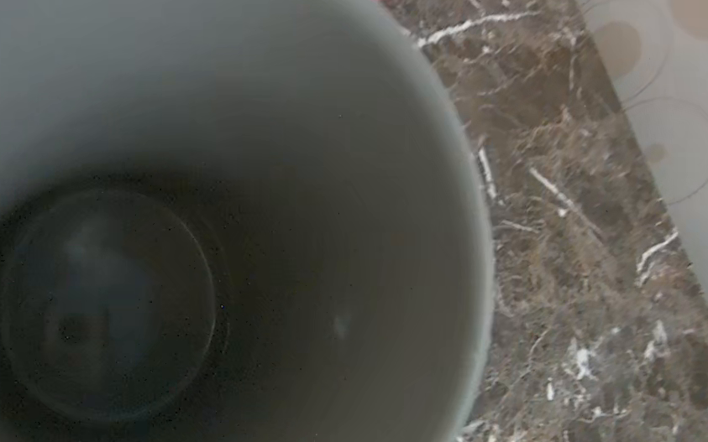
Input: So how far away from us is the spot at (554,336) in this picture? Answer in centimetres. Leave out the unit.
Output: 46.2
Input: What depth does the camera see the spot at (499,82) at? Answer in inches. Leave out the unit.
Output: 20.8
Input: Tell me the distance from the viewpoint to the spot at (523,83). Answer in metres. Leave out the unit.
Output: 0.552
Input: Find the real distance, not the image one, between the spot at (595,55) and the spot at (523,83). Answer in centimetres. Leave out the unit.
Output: 13.5
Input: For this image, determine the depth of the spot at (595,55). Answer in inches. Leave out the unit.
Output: 25.6
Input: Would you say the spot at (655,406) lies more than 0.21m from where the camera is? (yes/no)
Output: Yes
